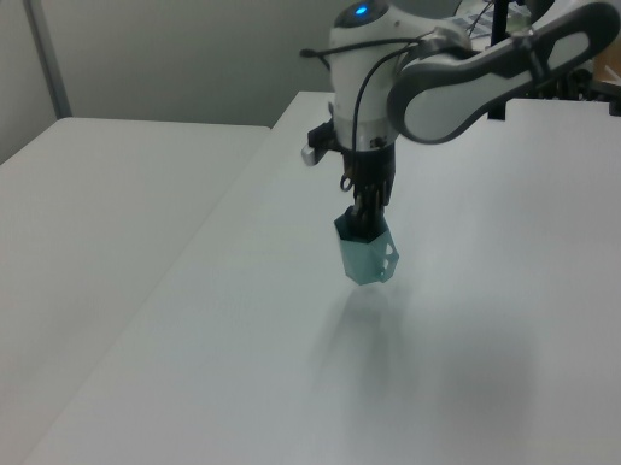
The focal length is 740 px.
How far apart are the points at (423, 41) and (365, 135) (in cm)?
14.1
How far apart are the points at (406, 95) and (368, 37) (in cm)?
9.9
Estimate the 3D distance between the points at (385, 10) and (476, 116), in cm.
17.5
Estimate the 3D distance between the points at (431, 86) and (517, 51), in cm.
9.8
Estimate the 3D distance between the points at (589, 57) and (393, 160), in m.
0.298
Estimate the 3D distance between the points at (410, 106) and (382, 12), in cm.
13.4
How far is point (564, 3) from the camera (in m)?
0.792
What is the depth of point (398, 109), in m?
0.865
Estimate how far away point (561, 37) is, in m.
0.790
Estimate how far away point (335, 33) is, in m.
0.914
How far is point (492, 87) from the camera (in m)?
0.827
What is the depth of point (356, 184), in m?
1.051
